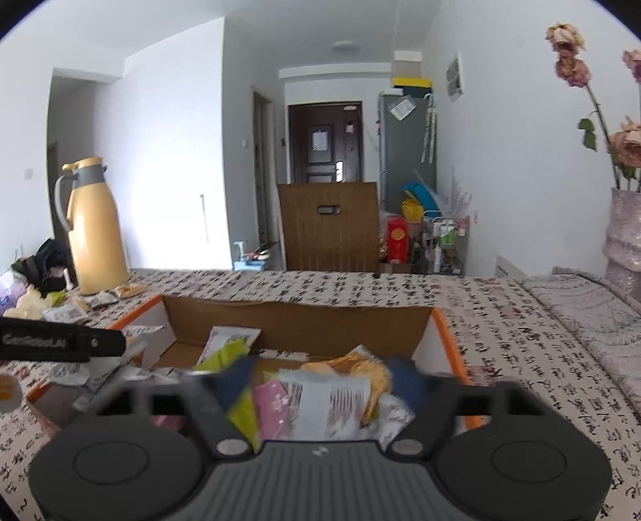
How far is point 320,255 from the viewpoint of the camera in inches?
43.99

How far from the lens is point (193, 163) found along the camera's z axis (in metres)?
2.44

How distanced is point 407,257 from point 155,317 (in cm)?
167.6

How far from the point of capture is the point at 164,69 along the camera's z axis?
2069mm

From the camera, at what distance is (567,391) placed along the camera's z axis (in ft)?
0.74

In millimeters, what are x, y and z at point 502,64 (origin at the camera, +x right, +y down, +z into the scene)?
(855, -1066, 905)

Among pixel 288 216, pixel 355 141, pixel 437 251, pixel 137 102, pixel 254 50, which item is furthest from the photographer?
pixel 355 141

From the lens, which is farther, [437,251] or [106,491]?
[437,251]

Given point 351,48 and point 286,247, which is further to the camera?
point 351,48

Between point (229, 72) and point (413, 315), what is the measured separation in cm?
305.4

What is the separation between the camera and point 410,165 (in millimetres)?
2629

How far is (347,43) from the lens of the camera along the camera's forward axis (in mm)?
2699

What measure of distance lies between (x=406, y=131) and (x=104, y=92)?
3440 mm

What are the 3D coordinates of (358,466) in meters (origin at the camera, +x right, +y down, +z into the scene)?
(0.007, 0.035, 0.051)

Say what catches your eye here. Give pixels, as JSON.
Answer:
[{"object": "pink packet", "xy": [273, 405]}]

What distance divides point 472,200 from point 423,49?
2.25 m

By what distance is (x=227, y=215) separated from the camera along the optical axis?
2.63 meters

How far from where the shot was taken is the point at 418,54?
2.58 metres
